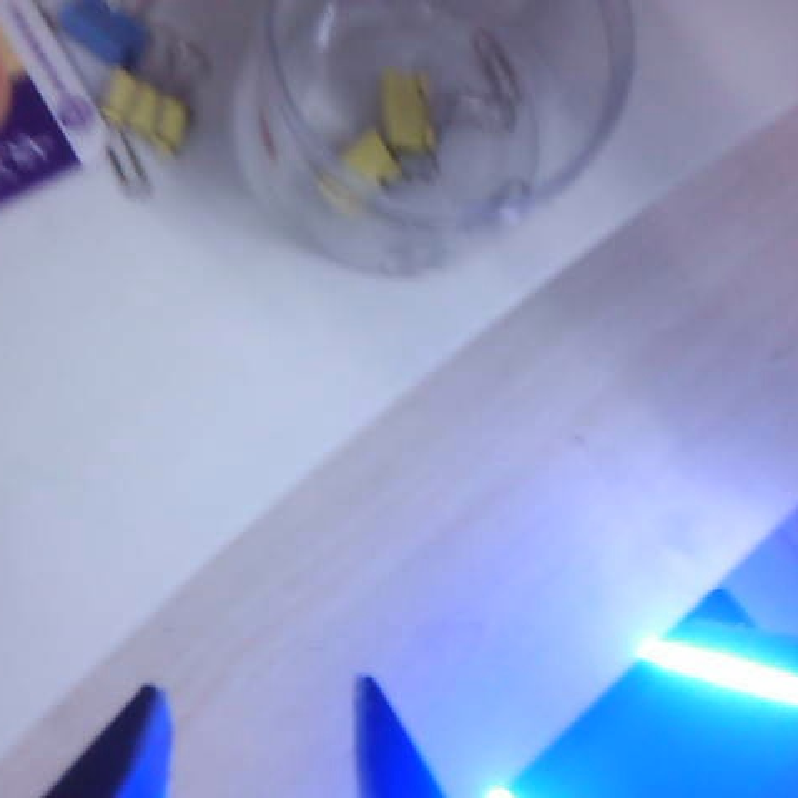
Query: how far should the hand go to the side and up or down to be in front of the yellow clip at (406,108)
Report lengths in cm.
Result: Correction is 3.0 centimetres right and 4.2 centimetres up.
Query: how far forward must the claw go to be level with the yellow clip at (406,108)
Report lengths in cm.
Result: About 20.3 centimetres.
